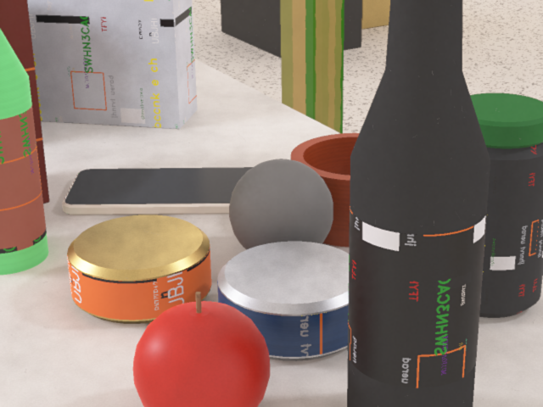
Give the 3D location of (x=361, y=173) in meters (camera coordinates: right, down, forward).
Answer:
(0.038, -0.013, 0.432)

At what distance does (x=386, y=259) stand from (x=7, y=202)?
0.960ft

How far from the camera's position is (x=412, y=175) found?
0.42 m

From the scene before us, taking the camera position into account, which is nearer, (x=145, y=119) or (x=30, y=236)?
(x=30, y=236)

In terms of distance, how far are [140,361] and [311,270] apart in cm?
13.5

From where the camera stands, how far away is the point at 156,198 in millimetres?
742

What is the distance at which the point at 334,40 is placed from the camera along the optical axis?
211.8 centimetres

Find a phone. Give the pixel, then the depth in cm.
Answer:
[152, 191], 75.6 cm

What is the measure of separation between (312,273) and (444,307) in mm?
139

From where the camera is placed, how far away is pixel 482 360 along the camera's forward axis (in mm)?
550

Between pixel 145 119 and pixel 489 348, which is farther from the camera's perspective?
pixel 145 119

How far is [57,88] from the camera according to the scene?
91.8cm

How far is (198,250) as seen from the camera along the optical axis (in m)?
0.60

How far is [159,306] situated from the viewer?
586 mm

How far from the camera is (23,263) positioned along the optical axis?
2.151 feet

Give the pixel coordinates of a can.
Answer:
(291,297)

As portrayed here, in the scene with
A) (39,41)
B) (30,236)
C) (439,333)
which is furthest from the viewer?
(39,41)

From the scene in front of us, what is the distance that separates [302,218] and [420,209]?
207mm

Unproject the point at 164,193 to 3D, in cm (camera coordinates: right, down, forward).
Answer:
(-7.9, -0.7, 75.1)
